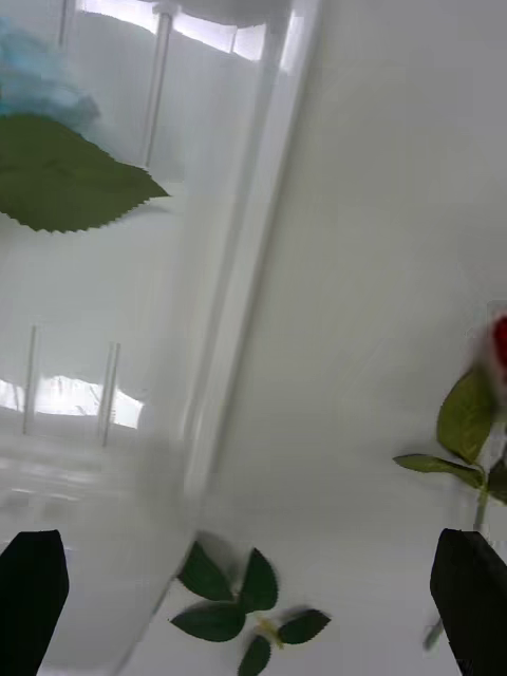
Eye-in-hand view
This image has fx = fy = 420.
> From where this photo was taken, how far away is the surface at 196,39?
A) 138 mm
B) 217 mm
B) 217 mm
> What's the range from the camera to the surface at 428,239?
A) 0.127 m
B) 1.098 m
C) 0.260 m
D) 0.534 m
C) 0.260 m
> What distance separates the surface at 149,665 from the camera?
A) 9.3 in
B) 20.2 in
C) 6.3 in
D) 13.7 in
D) 13.7 in
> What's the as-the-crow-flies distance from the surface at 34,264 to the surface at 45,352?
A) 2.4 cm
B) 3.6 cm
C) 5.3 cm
C) 5.3 cm
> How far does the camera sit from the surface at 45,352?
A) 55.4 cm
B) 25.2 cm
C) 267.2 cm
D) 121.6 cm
B) 25.2 cm
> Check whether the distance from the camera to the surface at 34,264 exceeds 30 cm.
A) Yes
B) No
B) No
